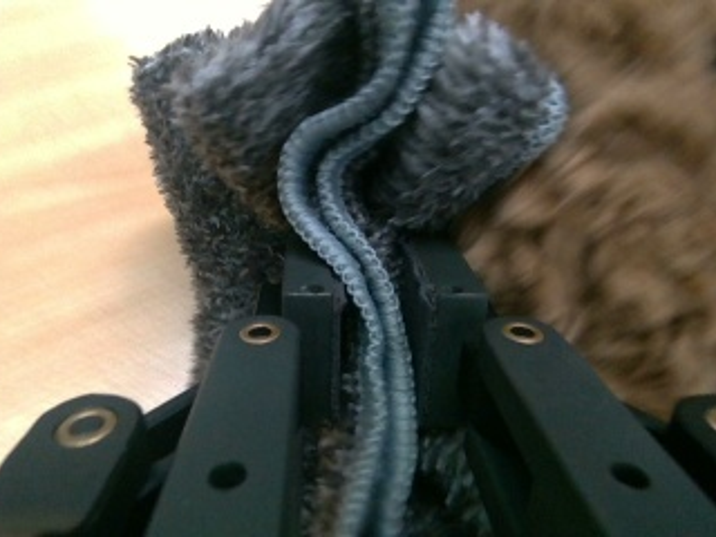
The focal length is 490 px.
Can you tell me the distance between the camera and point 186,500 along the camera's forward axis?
0.154 ft

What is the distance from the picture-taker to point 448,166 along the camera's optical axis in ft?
0.296

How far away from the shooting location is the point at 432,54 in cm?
8.4

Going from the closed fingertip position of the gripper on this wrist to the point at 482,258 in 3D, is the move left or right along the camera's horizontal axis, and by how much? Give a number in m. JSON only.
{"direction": "right", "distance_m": 0.025}

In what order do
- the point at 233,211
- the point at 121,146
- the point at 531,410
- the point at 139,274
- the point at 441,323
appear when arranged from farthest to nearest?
the point at 121,146 > the point at 139,274 > the point at 233,211 > the point at 441,323 > the point at 531,410

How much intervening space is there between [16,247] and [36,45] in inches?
3.94

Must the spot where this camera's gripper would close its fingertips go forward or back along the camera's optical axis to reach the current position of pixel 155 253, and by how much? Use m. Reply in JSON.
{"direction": "forward", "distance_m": 0.051}

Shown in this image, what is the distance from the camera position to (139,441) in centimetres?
6.0

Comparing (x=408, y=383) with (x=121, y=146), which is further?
(x=121, y=146)

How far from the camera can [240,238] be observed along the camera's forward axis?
114mm

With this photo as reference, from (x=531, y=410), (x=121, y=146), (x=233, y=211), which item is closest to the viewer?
(x=531, y=410)

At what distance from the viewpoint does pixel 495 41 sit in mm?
85

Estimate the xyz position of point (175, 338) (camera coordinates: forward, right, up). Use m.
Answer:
(0.147, -0.056, -0.022)

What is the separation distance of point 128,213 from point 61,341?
0.048 metres

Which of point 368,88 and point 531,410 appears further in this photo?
point 368,88

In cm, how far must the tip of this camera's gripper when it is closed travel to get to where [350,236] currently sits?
1.6

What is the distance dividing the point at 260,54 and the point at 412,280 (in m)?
0.049

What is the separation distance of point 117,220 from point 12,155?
51 mm

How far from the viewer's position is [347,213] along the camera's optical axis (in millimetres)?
93

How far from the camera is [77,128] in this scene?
0.180m

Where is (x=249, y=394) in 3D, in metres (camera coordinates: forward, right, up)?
(0.062, -0.014, -0.016)

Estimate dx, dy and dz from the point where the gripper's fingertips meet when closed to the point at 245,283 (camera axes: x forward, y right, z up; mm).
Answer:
(9, -27, -8)

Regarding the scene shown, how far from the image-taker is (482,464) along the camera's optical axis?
0.072m

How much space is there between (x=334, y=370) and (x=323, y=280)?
0.016 m

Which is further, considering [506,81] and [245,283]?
[245,283]

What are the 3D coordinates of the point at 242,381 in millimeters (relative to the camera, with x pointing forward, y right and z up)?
(64, -15, -15)

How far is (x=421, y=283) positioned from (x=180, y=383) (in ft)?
0.292
